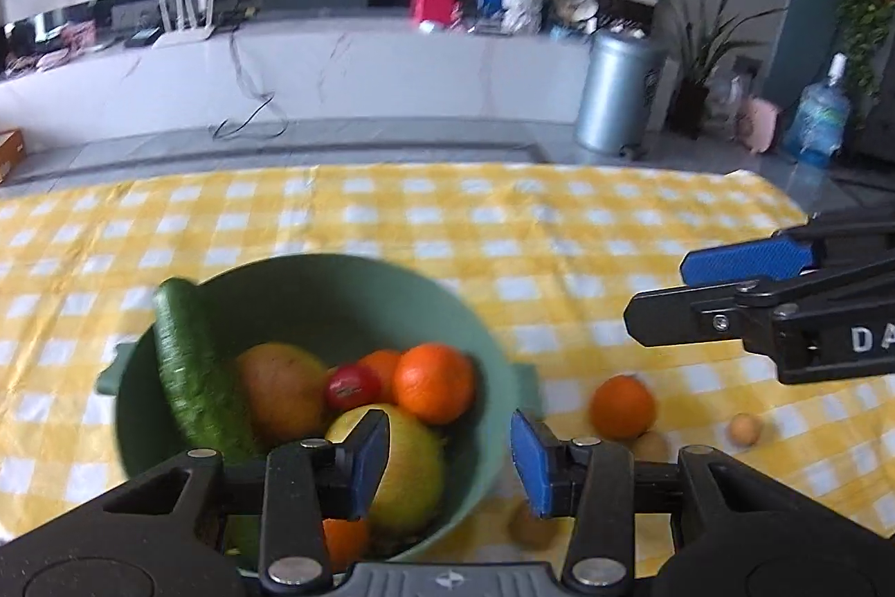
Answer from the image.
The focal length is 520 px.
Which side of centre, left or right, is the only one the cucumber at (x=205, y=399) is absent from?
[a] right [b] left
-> a
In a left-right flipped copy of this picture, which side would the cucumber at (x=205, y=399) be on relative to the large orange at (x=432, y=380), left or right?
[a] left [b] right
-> b
